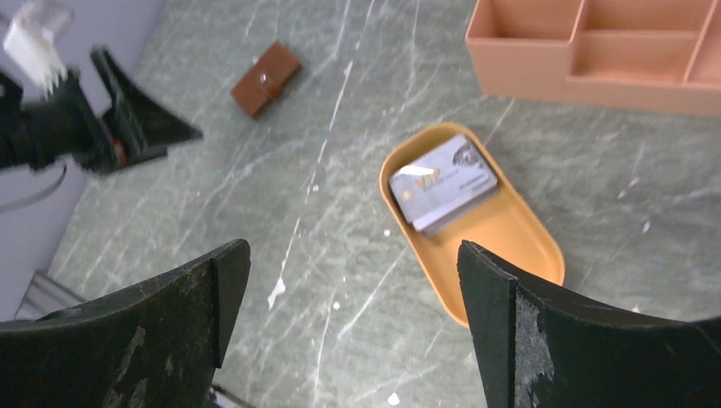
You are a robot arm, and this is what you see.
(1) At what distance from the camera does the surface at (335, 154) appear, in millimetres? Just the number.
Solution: 452
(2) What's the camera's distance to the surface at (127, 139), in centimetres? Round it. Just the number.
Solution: 34
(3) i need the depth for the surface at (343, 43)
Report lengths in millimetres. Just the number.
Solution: 501
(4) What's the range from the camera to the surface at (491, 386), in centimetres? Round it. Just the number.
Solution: 11
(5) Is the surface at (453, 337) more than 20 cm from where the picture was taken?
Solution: Yep
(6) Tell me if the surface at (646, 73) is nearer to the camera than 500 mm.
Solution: Yep
